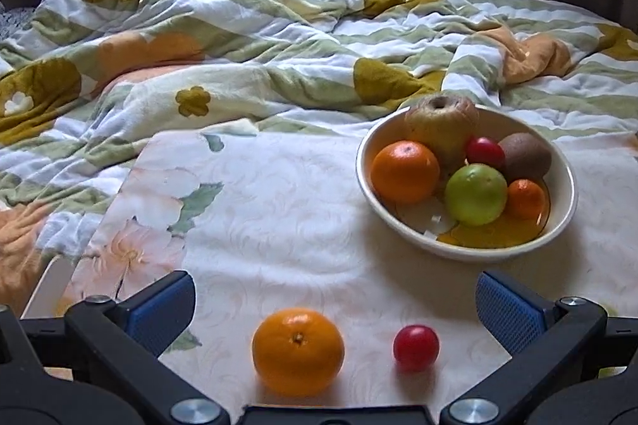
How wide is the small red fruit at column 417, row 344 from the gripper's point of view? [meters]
About 0.030 meters.
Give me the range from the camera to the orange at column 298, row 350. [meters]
Its depth is about 0.264 meters.
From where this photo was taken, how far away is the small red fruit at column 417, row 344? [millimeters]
Roughly 286 millimeters.
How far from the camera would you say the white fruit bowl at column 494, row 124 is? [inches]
I'd estimate 18.2 inches.
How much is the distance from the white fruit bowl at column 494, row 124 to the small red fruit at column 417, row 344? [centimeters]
The distance is about 26.1 centimeters.
